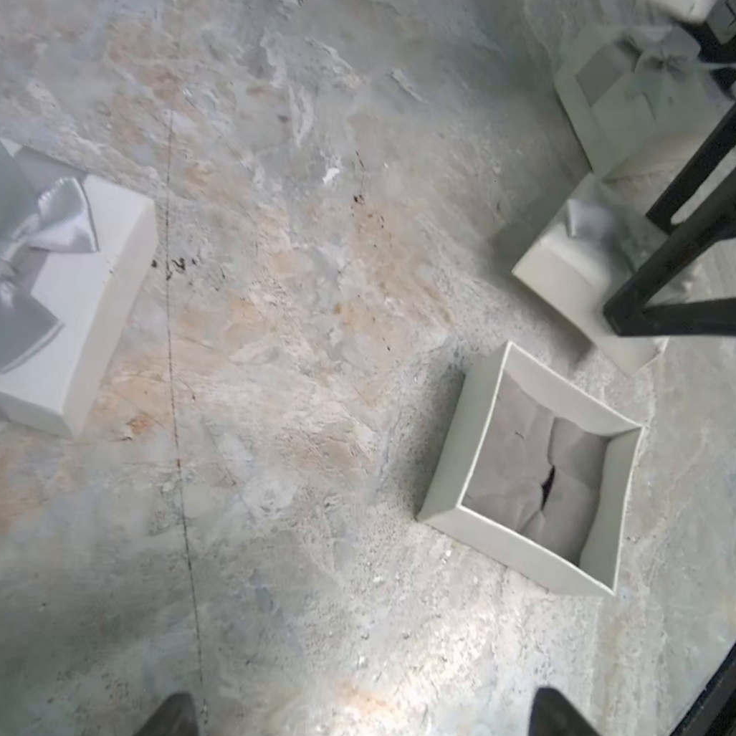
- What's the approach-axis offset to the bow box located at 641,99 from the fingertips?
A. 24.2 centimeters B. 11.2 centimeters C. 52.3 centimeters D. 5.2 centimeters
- A.
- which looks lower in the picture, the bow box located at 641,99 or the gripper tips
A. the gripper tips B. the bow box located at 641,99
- A.
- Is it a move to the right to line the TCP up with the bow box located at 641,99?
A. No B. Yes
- B.
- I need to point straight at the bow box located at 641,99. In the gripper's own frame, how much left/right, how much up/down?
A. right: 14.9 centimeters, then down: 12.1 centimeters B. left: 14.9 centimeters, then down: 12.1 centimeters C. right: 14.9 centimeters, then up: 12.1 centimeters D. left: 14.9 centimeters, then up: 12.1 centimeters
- C.
